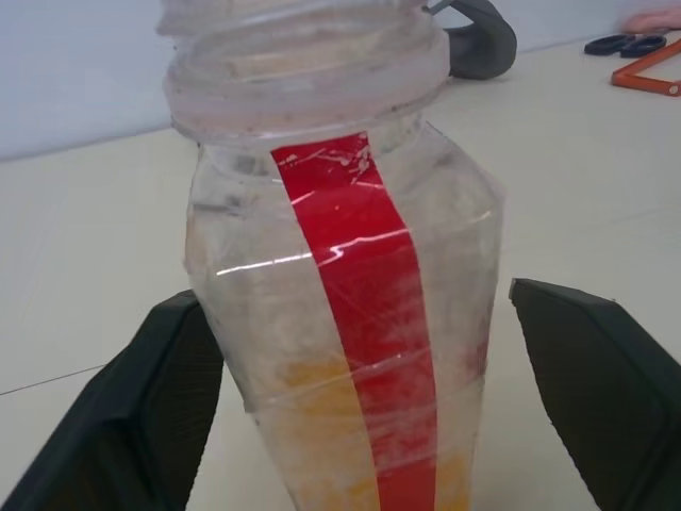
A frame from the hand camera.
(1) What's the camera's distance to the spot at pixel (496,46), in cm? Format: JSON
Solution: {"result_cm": 45.2}
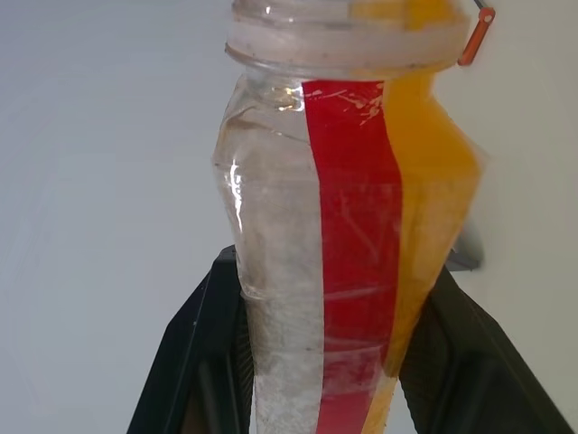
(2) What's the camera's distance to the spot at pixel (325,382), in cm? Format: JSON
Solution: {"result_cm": 7.4}
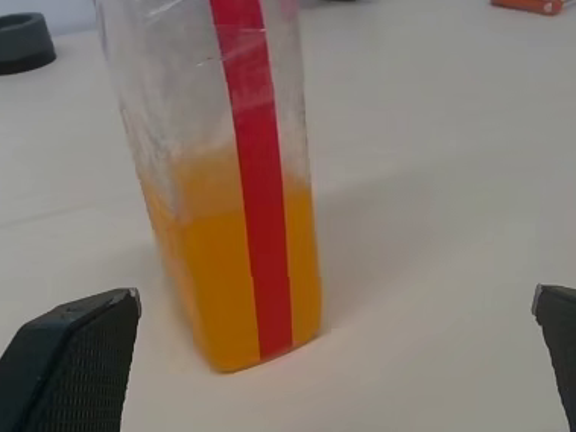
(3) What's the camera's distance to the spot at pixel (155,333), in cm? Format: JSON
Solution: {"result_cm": 21.2}
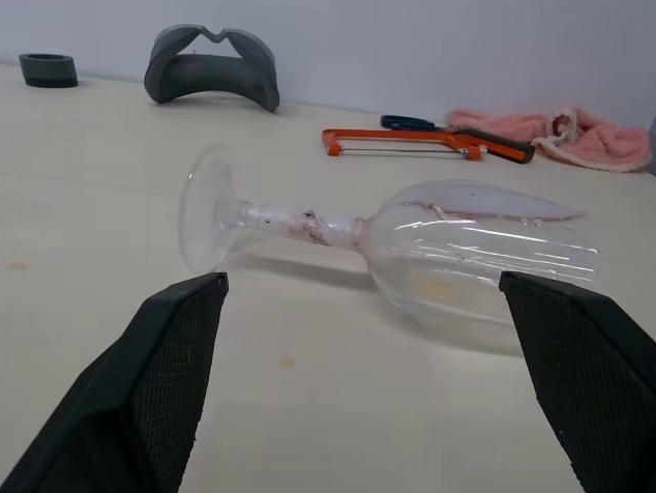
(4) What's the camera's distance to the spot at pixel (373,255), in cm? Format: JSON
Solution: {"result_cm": 19.2}
